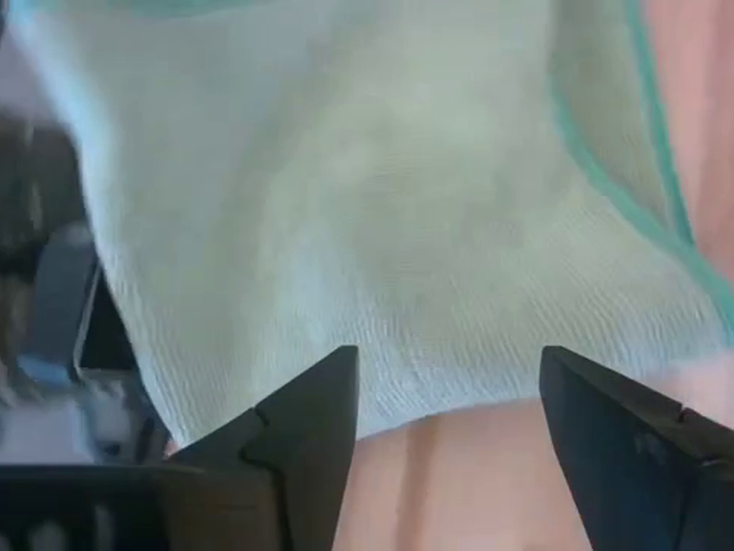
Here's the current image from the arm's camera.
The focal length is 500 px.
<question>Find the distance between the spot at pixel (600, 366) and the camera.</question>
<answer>91 mm</answer>
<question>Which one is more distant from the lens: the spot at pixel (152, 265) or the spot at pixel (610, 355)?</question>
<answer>the spot at pixel (152, 265)</answer>
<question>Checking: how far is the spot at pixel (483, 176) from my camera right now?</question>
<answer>172 mm</answer>
